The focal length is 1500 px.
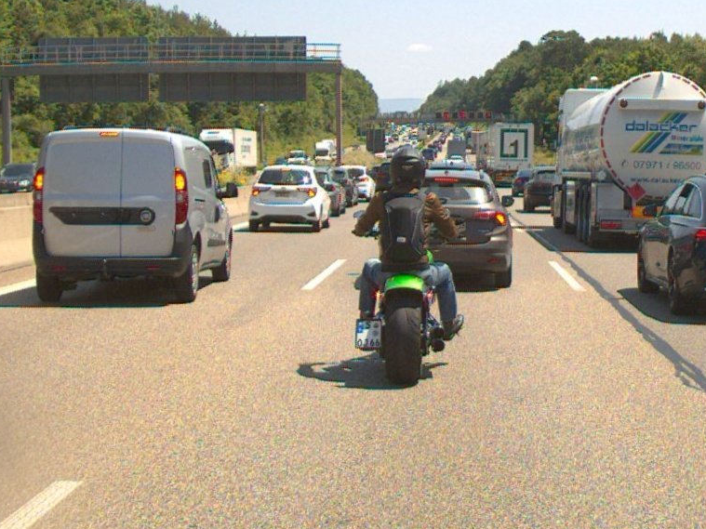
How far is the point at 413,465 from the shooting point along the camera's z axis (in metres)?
7.97

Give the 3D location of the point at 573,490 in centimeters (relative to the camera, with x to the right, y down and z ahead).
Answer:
(106, 104, 722)

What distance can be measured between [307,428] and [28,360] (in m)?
3.95

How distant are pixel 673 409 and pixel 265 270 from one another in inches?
520

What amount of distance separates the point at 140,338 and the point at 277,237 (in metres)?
18.6

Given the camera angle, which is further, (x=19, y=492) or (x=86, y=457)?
(x=86, y=457)

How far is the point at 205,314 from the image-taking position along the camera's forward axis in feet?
52.3

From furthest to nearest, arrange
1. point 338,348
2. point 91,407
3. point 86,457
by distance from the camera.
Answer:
point 338,348 > point 91,407 > point 86,457

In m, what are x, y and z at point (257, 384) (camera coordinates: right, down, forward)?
(-0.68, 0.82, 10.94)

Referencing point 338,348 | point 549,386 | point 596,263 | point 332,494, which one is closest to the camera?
point 332,494

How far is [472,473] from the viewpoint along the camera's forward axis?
7.68m

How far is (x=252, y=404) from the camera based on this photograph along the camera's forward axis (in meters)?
9.95

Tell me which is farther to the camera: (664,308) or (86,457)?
(664,308)

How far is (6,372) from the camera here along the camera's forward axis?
11.6 meters

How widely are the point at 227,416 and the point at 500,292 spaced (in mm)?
9646

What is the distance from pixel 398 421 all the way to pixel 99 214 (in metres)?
7.48

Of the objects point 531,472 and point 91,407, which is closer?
point 531,472

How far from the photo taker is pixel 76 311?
16.3 metres

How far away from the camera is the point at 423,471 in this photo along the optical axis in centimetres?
780

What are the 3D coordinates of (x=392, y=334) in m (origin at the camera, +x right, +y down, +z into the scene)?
(0.28, 0.46, 10.52)

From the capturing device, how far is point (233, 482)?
24.8ft

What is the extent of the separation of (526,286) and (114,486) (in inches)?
514

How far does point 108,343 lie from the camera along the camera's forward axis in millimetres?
13480
